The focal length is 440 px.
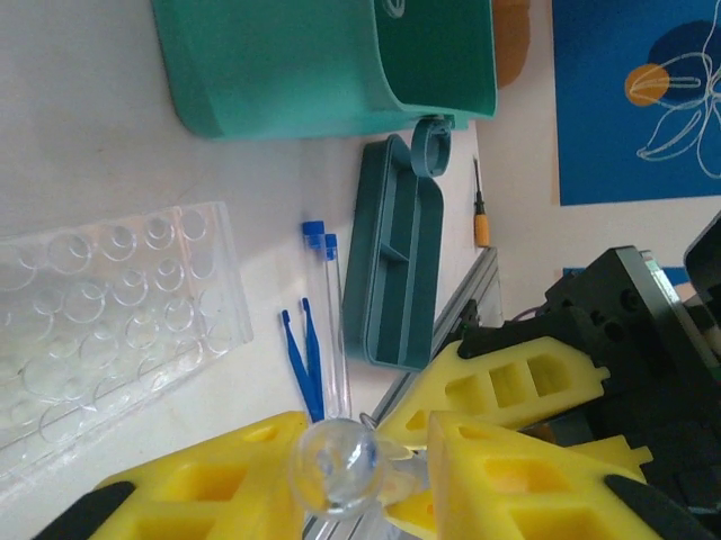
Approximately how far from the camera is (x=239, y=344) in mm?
271

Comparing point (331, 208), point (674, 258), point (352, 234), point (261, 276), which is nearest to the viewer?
point (261, 276)

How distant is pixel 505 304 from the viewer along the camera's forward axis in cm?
94.2

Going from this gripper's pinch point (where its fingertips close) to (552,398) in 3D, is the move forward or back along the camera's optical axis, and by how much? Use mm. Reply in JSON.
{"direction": "forward", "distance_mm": 27}

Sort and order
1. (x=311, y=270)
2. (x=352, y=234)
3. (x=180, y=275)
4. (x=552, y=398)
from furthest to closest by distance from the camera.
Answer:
1. (x=352, y=234)
2. (x=311, y=270)
3. (x=180, y=275)
4. (x=552, y=398)

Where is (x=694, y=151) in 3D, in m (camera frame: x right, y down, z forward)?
(0.528, -0.187, 0.694)

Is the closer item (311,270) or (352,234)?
(311,270)

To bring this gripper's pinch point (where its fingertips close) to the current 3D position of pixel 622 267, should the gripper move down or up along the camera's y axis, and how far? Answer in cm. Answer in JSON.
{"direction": "up", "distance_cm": 3.6}

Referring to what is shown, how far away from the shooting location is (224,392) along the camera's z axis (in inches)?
10.37

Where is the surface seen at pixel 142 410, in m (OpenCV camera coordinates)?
(-0.108, 0.069, 0.217)

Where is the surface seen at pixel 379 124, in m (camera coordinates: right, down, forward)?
(0.011, -0.090, 0.273)

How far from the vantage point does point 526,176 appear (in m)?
0.817

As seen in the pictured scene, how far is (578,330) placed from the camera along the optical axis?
128 millimetres

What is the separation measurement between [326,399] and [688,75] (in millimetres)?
724

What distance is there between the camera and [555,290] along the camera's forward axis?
16.5 cm

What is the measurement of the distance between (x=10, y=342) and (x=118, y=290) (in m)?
0.047

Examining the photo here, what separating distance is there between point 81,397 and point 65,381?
11mm

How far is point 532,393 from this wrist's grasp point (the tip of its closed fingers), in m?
0.053

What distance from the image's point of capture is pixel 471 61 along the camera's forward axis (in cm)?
34.6

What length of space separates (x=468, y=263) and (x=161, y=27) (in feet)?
1.907

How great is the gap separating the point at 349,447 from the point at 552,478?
31 millimetres

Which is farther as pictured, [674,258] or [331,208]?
[674,258]

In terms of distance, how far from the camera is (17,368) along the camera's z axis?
0.170 meters

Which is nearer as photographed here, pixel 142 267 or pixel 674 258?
pixel 142 267

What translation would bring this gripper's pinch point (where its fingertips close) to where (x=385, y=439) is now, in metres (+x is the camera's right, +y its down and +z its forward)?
(0.005, 0.010, 0.024)

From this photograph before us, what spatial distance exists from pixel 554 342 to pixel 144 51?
0.748 ft

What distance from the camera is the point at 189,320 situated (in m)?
0.241
